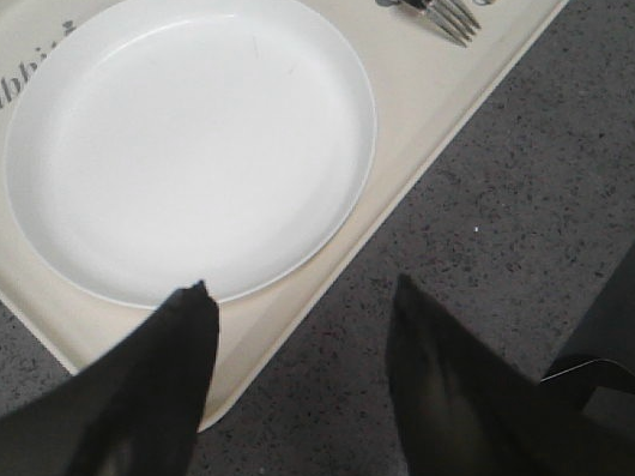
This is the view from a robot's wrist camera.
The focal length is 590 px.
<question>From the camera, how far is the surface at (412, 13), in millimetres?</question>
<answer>It's 326 mm away.</answer>
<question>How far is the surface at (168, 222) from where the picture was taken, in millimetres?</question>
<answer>Depth: 288 mm.</answer>
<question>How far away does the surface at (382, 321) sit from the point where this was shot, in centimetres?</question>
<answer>Depth: 26.7 cm.</answer>
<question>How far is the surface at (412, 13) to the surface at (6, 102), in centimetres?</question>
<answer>My estimate is 23.3 cm.</answer>
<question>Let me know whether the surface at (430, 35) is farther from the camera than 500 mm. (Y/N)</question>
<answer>N.</answer>
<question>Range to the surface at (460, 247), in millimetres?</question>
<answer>I'd estimate 277 mm.</answer>
